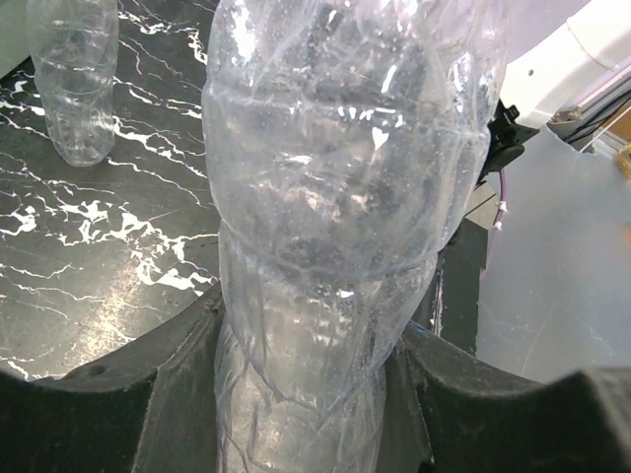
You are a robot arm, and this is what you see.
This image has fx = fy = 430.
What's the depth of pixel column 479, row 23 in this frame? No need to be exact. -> 0.06 metres
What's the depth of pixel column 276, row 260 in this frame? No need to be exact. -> 0.07 metres
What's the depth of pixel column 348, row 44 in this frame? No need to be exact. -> 0.06 metres
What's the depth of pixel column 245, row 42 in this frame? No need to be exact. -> 0.07 metres
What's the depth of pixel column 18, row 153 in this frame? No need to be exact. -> 0.38 metres
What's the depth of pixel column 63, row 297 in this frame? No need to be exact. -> 0.34 metres
